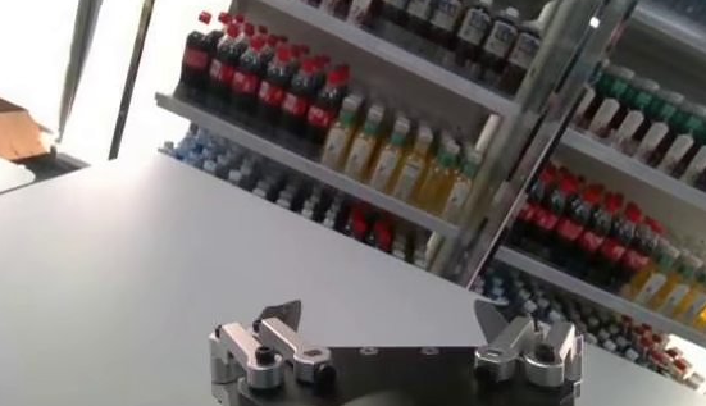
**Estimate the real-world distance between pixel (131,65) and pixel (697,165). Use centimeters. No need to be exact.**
About 146 cm

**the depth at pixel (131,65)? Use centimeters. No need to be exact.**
About 103 cm

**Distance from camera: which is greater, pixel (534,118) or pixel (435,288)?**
Pixel (534,118)

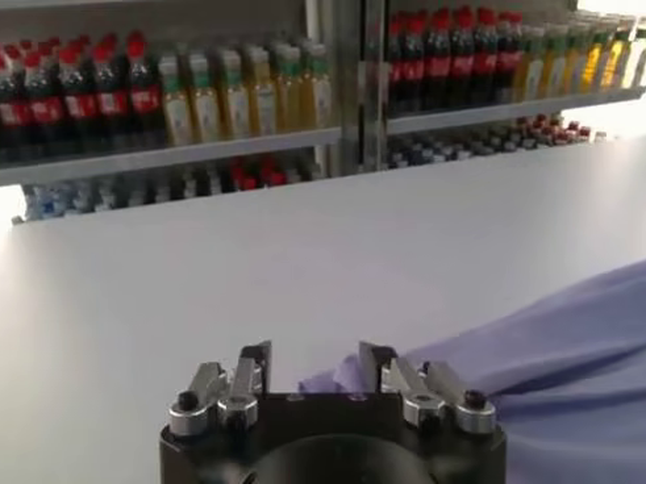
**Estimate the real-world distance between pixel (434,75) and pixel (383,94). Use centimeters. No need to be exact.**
About 23 cm

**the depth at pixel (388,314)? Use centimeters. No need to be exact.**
About 36 cm

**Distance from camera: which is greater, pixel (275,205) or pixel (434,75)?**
Pixel (434,75)

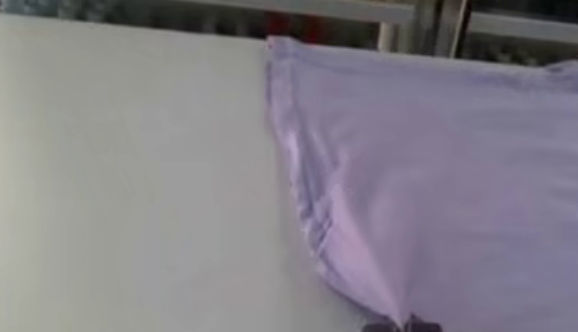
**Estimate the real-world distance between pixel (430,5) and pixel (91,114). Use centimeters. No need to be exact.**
About 79 cm

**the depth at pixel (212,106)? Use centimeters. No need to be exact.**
About 44 cm

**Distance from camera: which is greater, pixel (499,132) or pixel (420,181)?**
Pixel (499,132)

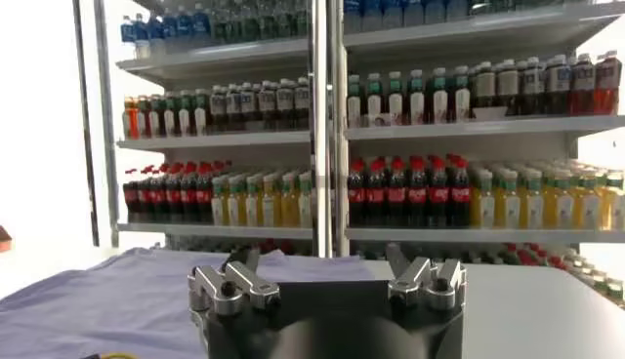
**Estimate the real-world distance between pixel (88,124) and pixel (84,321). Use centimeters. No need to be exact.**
About 115 cm

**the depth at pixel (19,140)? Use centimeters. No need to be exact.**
About 227 cm

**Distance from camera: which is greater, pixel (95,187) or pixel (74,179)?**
Pixel (74,179)

